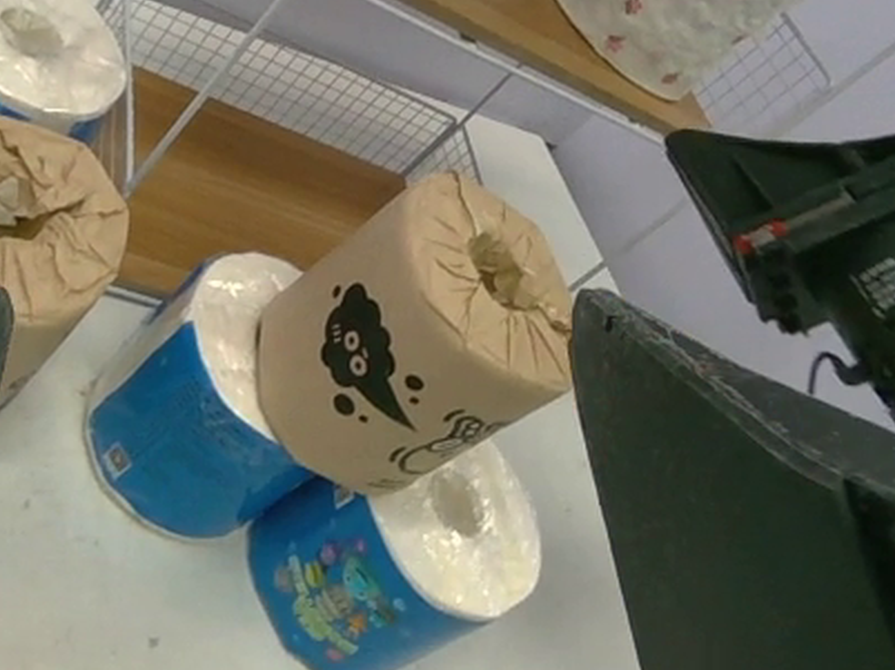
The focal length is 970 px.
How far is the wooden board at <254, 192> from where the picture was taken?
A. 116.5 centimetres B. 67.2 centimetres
B

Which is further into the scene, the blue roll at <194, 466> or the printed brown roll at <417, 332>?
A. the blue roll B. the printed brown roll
A

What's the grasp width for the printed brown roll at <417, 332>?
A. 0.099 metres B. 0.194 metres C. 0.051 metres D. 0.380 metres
A

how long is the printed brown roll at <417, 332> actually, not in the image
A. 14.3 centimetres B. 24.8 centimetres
A

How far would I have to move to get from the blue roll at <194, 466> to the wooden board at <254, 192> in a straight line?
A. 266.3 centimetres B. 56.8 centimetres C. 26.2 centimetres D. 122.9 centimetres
C

